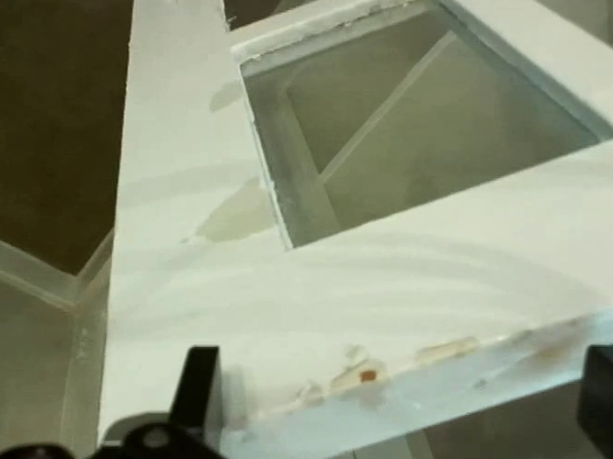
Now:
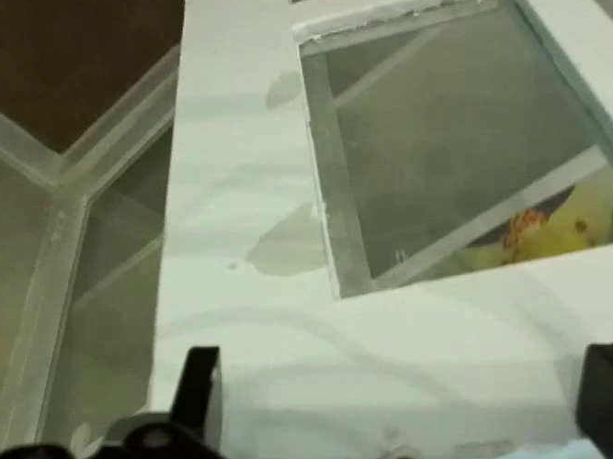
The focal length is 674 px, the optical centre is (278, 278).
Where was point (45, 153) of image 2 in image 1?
[60, 277]
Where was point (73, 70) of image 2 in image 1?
[75, 195]
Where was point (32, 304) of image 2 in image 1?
[67, 423]
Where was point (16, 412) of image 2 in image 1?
out of view
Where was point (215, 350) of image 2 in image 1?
on the gripper
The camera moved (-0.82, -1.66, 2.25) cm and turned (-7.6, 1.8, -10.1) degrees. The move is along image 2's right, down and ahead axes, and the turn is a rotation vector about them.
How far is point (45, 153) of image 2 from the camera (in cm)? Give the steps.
Match in image 1: (60, 277)
Lens distortion: small
With the camera's turn undone = (60, 277) rotated by (7.6, -1.8, 10.1) degrees = (45, 146)
Shift in y = 146 - 153 = -7 px, too small to triangulate
Depth by eye: about 120.8 cm
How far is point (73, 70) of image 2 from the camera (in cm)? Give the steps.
Match in image 1: (75, 195)
Lens distortion: small
With the camera's turn undone = (75, 195) rotated by (7.6, -1.8, 10.1) degrees = (72, 63)
Shift in y = 63 - 70 = -7 px, too small to triangulate
Depth by eye: about 111.3 cm
